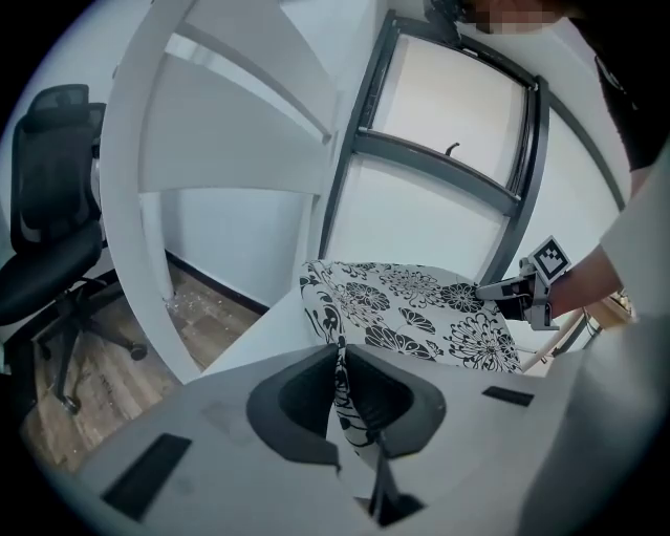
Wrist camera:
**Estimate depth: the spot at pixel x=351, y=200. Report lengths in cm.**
72.7 cm

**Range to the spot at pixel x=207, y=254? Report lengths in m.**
0.684 m

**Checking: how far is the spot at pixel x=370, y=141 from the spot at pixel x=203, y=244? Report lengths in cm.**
92.7 cm

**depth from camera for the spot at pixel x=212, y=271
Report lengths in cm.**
72.0 cm

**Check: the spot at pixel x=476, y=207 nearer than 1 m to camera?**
yes

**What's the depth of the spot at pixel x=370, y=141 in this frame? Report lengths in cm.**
55.9 cm

